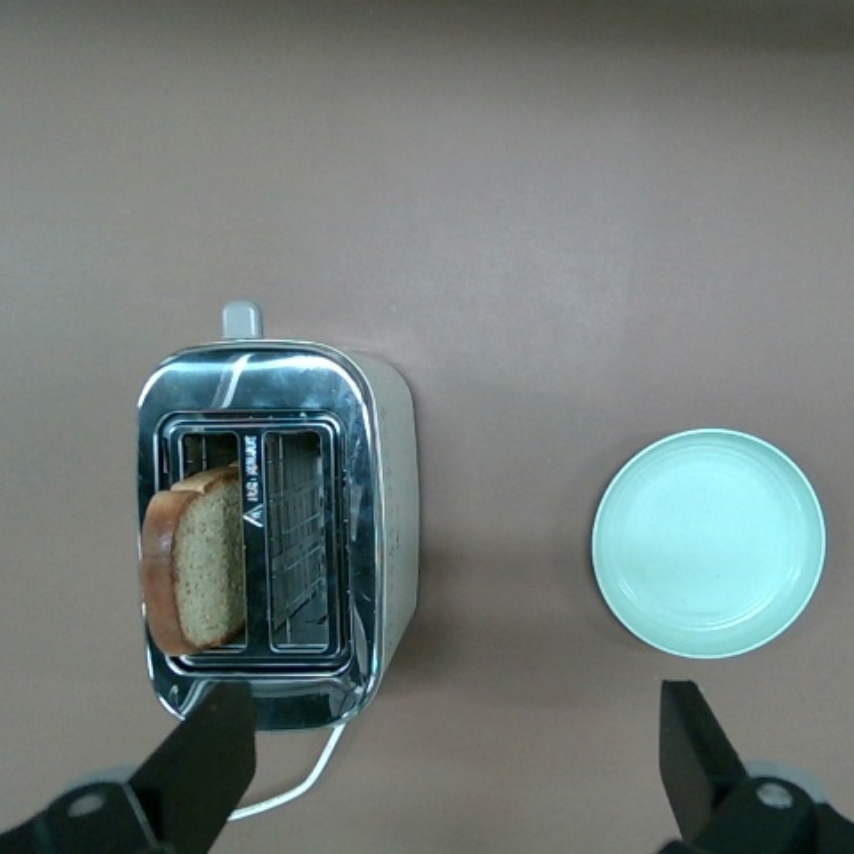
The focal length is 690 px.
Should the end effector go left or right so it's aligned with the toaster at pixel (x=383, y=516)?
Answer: Left.
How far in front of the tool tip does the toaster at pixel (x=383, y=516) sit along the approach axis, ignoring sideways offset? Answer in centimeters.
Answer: 26.8 cm.
